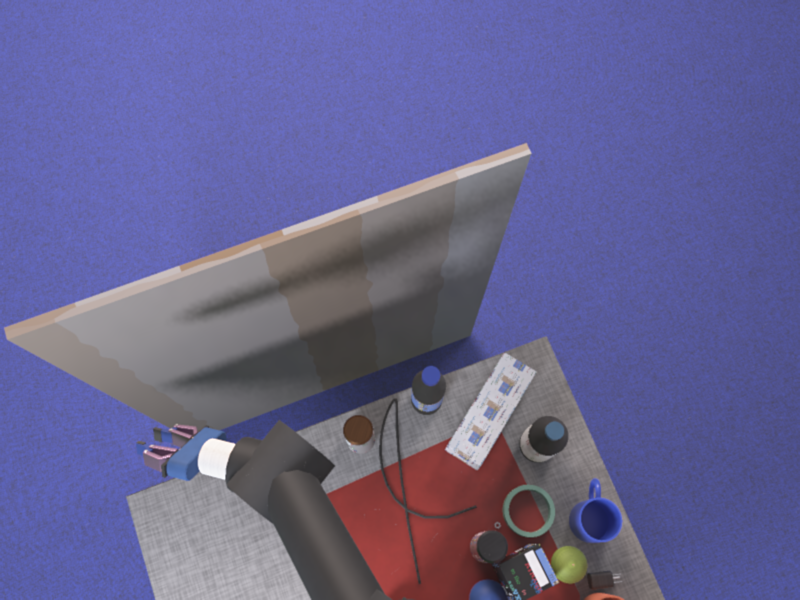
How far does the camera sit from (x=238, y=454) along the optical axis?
1225 millimetres

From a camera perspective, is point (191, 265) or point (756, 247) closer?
point (191, 265)

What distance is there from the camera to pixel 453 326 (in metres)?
2.32

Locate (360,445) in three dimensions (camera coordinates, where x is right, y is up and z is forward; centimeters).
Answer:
(-6.8, -25.2, 145.2)

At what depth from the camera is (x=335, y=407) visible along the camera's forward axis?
2450 mm

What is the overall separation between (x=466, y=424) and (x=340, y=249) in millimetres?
392

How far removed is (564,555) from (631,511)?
0.98 m

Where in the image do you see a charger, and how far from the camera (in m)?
(601,579), 1.479 m

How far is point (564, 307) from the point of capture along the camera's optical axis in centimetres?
254.0

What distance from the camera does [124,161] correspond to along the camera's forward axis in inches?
105.39

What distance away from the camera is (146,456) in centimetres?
126.7

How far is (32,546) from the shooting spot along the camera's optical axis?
2336 millimetres

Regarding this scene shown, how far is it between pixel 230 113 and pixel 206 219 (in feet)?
1.23

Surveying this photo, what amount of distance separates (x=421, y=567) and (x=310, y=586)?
487 mm

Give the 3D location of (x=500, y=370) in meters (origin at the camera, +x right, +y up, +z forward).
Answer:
(0.186, -0.130, 1.551)

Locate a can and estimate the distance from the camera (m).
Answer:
[359, 434], 1.449 m

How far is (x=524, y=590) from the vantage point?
1388 millimetres

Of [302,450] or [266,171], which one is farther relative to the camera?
[266,171]

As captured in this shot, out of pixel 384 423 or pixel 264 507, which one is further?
pixel 384 423
